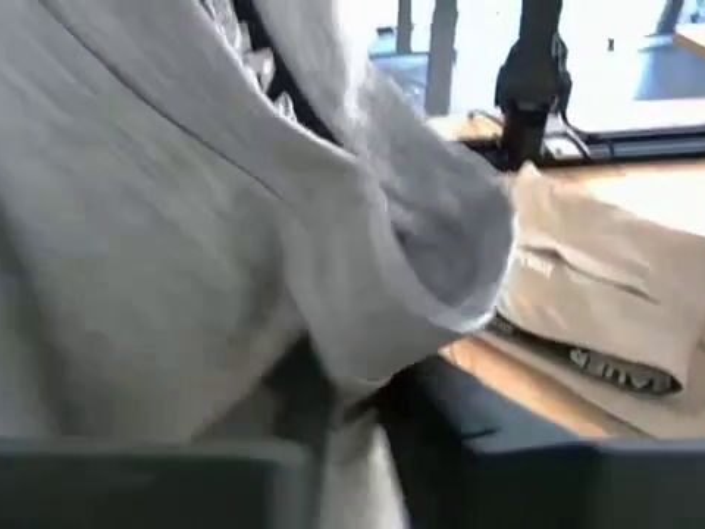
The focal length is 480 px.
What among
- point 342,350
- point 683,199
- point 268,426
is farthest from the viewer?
point 683,199

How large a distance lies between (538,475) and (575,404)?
1.404ft

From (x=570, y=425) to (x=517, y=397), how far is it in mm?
45

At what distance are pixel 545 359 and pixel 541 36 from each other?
0.359 metres

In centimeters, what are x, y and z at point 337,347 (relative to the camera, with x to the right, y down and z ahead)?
(-0.3, 1.5, 8.4)

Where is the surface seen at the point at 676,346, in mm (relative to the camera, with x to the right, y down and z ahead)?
(276, 70, 425)

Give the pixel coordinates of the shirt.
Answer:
(439, 252)

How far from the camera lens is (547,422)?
0.064 meters

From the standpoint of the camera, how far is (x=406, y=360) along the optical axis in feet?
0.267

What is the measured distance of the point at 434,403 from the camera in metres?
0.069

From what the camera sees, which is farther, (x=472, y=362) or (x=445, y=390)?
(x=472, y=362)

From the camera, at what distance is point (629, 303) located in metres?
0.467

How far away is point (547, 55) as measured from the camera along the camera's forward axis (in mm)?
562

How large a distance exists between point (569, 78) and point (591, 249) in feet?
0.701

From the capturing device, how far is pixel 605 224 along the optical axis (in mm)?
562

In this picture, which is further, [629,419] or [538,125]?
[538,125]

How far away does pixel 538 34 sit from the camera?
549mm

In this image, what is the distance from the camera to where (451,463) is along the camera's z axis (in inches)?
2.49
